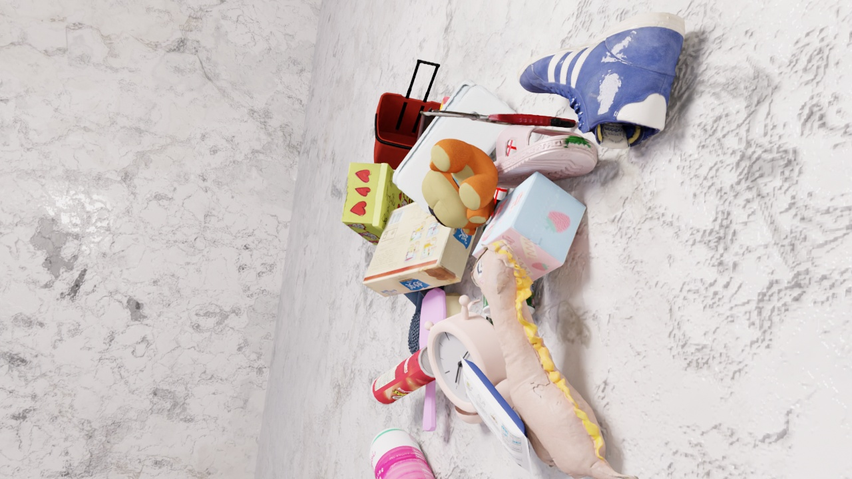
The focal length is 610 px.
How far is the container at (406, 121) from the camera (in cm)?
114.3
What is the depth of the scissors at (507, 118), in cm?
79.6
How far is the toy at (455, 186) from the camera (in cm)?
79.9
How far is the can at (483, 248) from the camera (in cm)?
81.0
